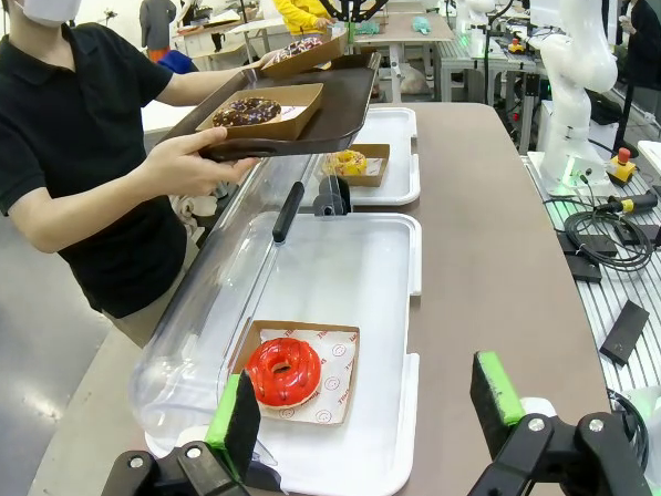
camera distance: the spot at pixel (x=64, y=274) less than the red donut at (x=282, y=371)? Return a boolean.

False

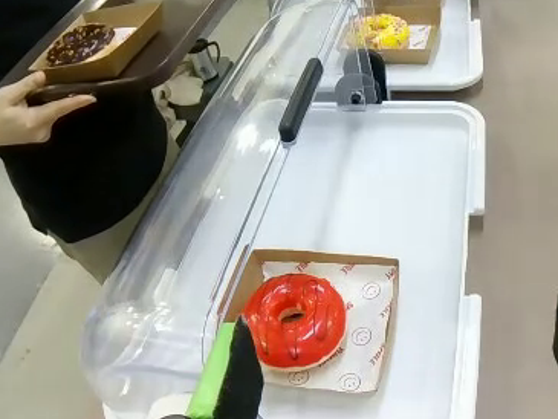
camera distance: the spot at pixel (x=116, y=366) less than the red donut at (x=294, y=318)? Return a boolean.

True

